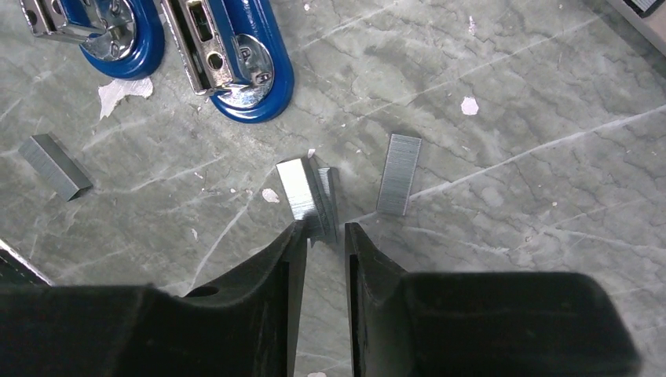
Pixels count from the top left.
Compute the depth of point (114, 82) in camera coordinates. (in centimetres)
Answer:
approx. 15.5 centimetres
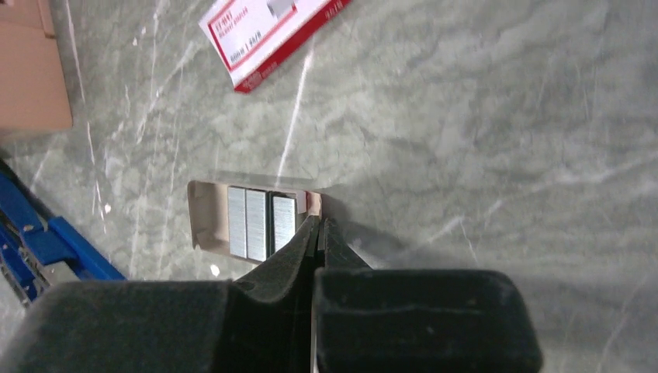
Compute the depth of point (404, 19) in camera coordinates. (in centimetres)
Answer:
approx. 12.6 centimetres
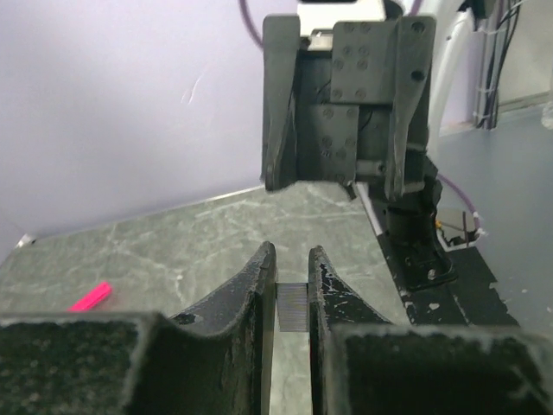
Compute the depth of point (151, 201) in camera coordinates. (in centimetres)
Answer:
approx. 82.5 centimetres
